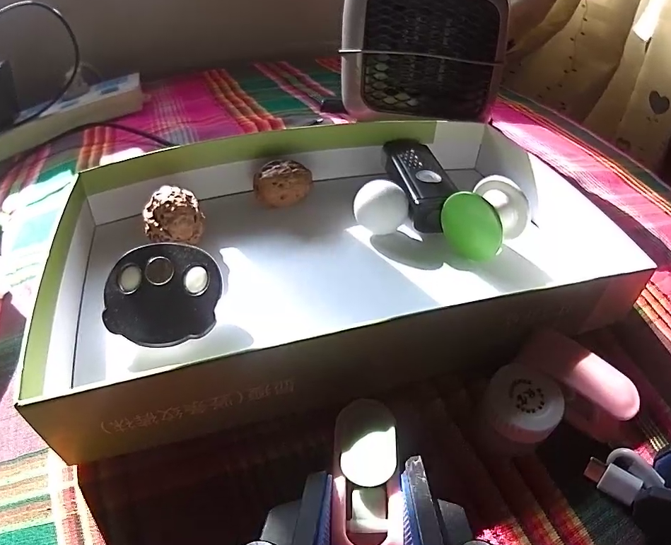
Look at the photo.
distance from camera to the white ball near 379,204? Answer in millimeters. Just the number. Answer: 197
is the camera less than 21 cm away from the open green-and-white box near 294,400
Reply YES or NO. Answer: YES
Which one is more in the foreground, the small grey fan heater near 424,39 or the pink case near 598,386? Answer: pink case
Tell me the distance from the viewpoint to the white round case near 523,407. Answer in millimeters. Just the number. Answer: 119
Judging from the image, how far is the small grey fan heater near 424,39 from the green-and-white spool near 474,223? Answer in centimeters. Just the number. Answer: 16.7
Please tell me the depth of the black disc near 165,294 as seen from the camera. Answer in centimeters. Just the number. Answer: 15.0
